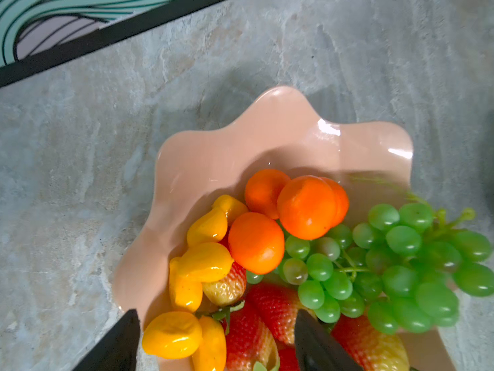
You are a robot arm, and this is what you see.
- How wide does the hand have to open to take the tangerine seen at (256, 235)? Tell me briefly.
- In reality, the tangerine seen at (256, 235) is 1.7 in wide.
- Report the depth value at the tangerine seen at (256, 235). Answer in a sentence.
- The range from the camera to the tangerine seen at (256, 235) is 6.5 in.
- Tell me the distance between the camera and the longer yellow fruit seen at (171, 340). Answer in a sentence.
- From the lens, the longer yellow fruit seen at (171, 340) is about 5.7 in away.
- What distance is the shell-shaped peach-pink fruit bowl seen at (280, 136) from the camera at? Answer in a sentence.
- The depth of the shell-shaped peach-pink fruit bowl seen at (280, 136) is 7.6 in.
